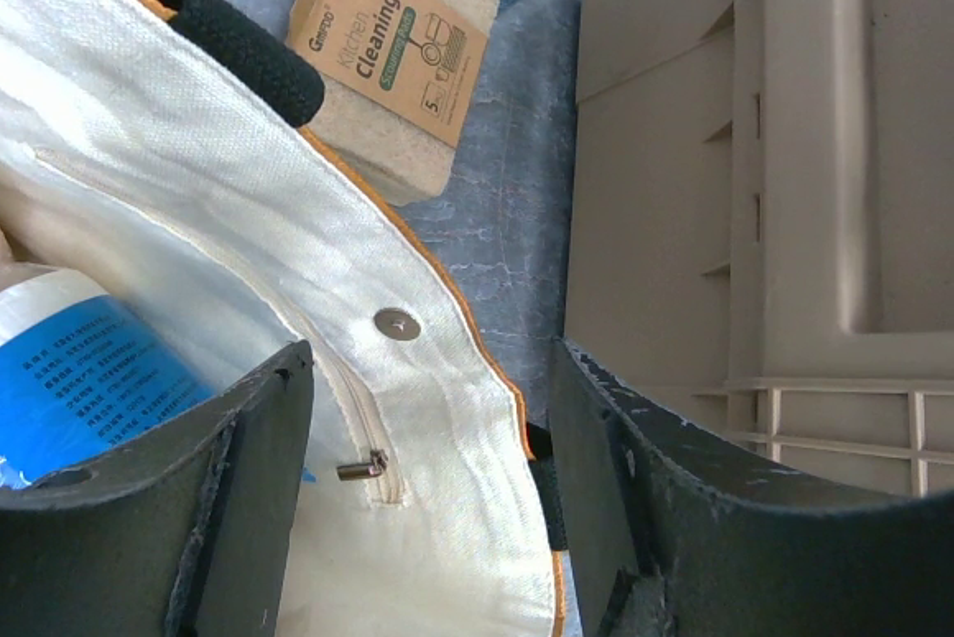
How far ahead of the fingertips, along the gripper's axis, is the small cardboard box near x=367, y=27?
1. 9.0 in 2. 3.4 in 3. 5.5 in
1. 9.0 in
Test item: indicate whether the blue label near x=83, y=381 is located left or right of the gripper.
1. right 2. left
2. left
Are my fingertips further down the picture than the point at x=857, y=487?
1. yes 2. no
2. no
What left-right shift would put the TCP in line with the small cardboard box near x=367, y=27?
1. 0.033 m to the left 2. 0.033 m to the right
1. 0.033 m to the left
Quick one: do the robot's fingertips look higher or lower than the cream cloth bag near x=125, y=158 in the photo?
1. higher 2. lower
2. lower
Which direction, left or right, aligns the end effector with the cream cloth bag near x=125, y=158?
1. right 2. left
2. left
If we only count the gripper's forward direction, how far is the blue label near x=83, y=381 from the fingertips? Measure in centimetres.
1.2 cm
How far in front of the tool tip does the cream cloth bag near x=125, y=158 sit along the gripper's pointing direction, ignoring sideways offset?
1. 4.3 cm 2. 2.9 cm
2. 2.9 cm
